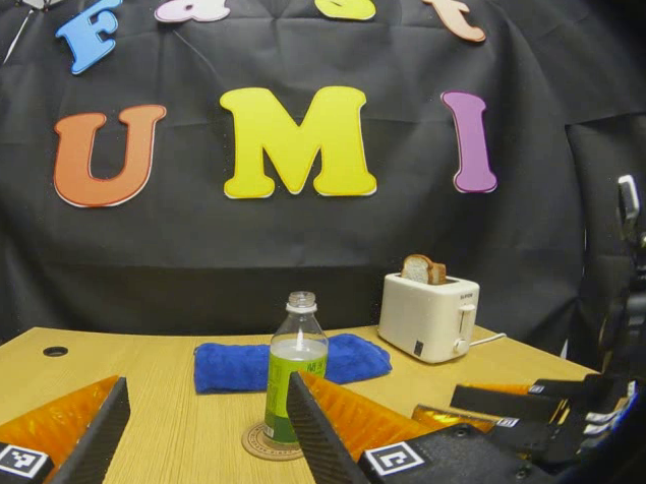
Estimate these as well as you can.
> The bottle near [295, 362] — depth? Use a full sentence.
The bottle near [295, 362] appears at a camera distance of 246 mm.
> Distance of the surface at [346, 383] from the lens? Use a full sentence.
The surface at [346, 383] appears at a camera distance of 438 mm.
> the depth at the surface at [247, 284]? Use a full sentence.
Seen from the camera, the surface at [247, 284] lies at a depth of 592 mm.
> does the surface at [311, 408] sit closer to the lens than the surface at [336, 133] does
Yes
